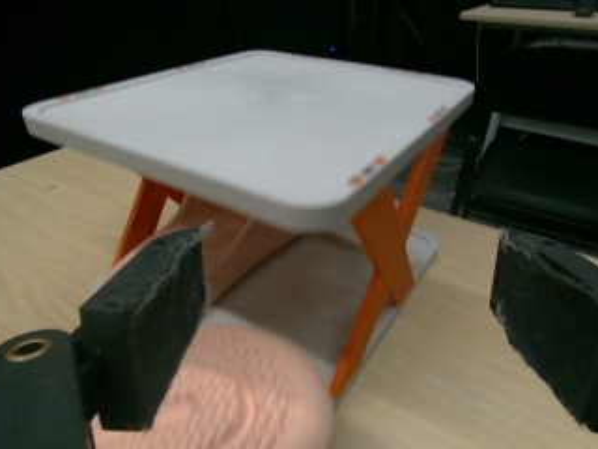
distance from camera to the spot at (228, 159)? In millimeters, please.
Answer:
Around 209 millimeters.
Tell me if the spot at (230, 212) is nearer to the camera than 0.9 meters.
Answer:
Yes.
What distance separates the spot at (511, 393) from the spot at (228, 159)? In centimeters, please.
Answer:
Around 25.8 centimeters.
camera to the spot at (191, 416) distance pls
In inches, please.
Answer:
Around 6.8 inches.
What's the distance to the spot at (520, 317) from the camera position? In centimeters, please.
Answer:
Around 8.5 centimeters.
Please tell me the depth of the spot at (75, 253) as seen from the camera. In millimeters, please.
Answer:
Around 428 millimeters.
